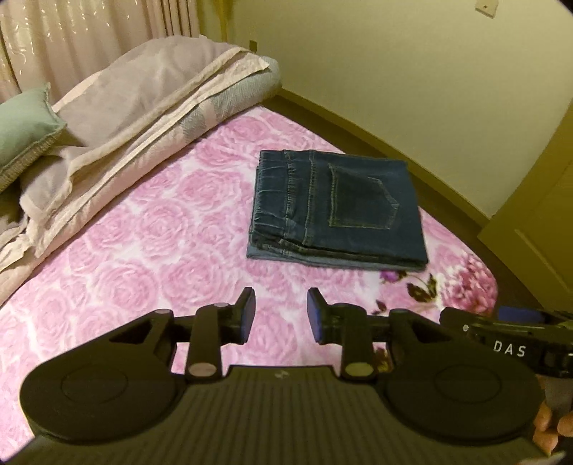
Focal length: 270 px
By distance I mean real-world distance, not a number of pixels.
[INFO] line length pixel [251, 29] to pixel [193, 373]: 78 inches
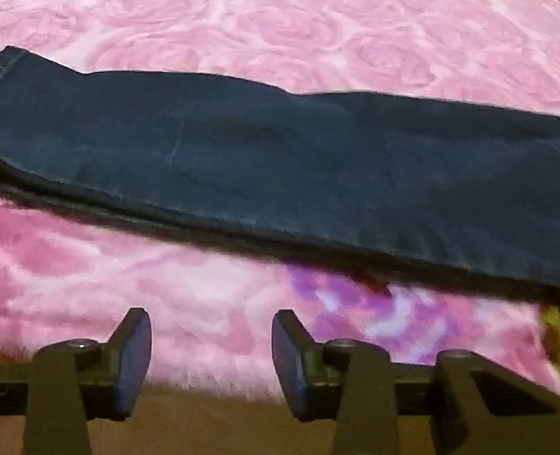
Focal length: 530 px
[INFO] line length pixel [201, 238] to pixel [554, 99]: 16 inches
